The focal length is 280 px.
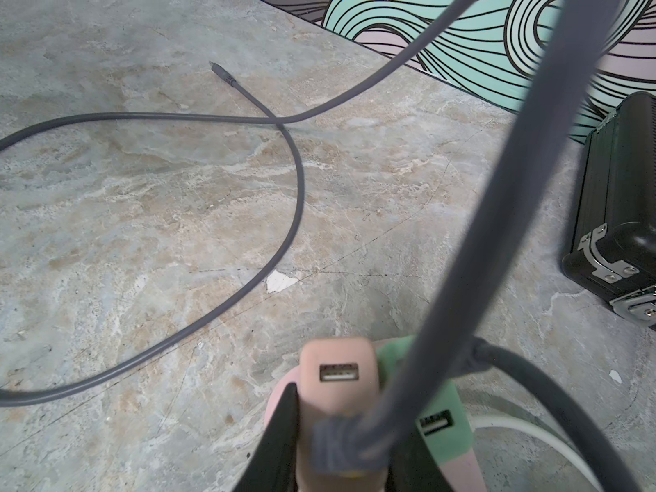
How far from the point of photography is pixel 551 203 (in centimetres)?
27.7

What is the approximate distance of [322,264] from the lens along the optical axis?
212mm

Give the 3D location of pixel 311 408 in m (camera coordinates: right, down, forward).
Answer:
(-0.005, 0.047, 0.087)

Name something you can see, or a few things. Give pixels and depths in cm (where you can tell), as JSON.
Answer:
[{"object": "pink charger", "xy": [336, 366], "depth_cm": 9.3}, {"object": "grey cable", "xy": [489, 213]}]

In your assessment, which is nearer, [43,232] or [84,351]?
[84,351]

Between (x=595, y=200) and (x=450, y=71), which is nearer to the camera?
(x=595, y=200)

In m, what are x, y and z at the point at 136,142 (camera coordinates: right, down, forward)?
(-0.165, -0.083, 0.244)

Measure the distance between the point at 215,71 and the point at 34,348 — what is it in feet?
0.898

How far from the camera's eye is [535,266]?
0.777ft

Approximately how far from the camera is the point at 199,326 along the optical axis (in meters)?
0.178

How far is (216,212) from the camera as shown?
22.3 cm

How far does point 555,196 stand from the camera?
282 millimetres

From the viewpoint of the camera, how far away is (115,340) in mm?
170

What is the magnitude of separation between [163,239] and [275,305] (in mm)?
95

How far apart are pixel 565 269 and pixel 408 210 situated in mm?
133

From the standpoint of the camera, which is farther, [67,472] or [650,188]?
[650,188]

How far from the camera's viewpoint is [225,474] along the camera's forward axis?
0.479 feet

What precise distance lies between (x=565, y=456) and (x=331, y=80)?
37.4 cm
